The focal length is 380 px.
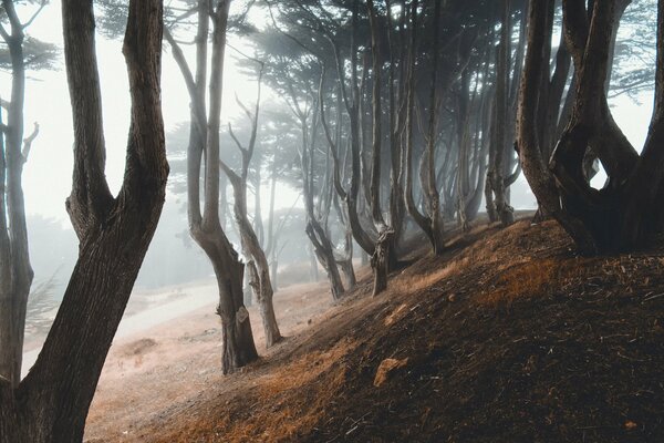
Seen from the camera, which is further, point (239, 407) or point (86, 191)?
point (239, 407)

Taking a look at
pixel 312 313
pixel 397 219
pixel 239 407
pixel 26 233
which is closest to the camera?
pixel 239 407

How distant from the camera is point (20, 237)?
5910mm

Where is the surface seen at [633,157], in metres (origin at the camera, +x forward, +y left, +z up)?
(2.90, -2.31, 0.49)

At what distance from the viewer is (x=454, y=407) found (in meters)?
1.89

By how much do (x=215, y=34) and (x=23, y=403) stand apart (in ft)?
18.7

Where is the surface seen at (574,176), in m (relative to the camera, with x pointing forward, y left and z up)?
(2.69, -1.73, 0.32)

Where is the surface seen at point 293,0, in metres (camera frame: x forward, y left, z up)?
(8.88, 0.89, 5.17)

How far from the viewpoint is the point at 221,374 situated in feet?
21.0

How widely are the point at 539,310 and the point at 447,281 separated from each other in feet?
6.23

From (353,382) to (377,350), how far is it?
0.36 meters

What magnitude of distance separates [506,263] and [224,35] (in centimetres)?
548

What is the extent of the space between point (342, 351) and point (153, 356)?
9.75 m

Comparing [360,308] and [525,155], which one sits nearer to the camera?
[525,155]

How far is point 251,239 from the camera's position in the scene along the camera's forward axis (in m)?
7.84

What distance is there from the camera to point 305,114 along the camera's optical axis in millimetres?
13758

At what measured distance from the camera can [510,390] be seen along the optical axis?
71.5 inches

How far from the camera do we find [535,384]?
1778 mm

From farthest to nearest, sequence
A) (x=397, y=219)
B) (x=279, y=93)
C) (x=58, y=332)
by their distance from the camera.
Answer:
(x=279, y=93) → (x=397, y=219) → (x=58, y=332)

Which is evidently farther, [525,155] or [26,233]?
[26,233]

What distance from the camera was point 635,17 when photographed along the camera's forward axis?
35.9 ft

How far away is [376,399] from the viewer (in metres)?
2.32

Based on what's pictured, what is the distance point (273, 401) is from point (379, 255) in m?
4.05
